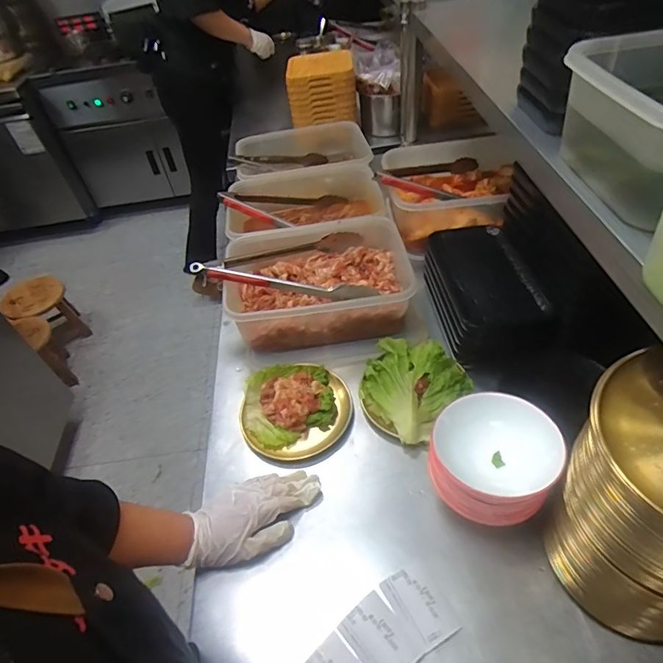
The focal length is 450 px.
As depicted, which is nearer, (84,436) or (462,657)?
(462,657)

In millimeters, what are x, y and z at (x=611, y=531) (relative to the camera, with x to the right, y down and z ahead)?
(266, 190, 429)

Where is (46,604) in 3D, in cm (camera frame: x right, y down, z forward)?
(-14.7, 14.1, 23.3)

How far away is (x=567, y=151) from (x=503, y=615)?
0.506 meters

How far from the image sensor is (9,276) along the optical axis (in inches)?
93.00

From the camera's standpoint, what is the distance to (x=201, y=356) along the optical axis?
1.872m

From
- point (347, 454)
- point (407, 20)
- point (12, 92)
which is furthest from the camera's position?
point (12, 92)

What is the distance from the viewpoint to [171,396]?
1758 mm

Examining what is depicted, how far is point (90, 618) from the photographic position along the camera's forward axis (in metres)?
0.252

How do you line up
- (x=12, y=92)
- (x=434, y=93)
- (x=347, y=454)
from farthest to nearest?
(x=12, y=92)
(x=434, y=93)
(x=347, y=454)

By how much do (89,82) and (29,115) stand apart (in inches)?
14.22

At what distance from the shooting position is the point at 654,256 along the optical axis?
0.346 meters

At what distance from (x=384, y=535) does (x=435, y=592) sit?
81mm

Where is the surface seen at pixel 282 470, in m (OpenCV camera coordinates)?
(-0.067, 0.191, 0.618)

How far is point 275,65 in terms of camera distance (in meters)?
1.538

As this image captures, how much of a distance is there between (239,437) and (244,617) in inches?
9.07

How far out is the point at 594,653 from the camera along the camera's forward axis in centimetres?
45.3

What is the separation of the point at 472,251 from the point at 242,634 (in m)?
0.619

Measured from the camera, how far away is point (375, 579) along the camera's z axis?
51.2cm

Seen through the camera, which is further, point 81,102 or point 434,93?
point 81,102

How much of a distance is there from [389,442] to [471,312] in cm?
22.0

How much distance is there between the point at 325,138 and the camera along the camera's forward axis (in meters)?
1.149

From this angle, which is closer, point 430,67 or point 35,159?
point 430,67
